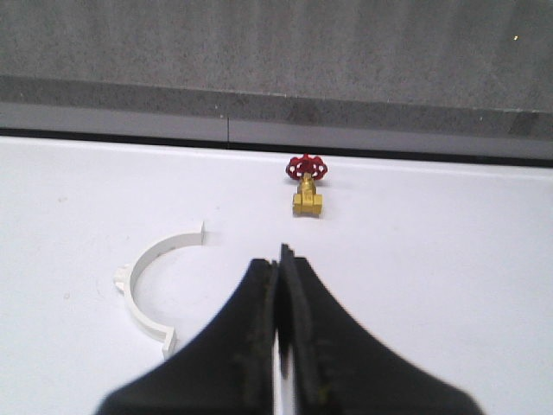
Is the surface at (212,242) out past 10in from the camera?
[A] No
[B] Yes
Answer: B
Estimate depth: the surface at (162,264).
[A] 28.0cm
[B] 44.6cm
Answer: B
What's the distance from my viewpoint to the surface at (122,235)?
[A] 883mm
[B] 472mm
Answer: B
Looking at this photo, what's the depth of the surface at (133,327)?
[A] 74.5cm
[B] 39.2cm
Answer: B
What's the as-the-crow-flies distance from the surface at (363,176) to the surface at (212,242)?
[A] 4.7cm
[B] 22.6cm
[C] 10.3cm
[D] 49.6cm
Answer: B
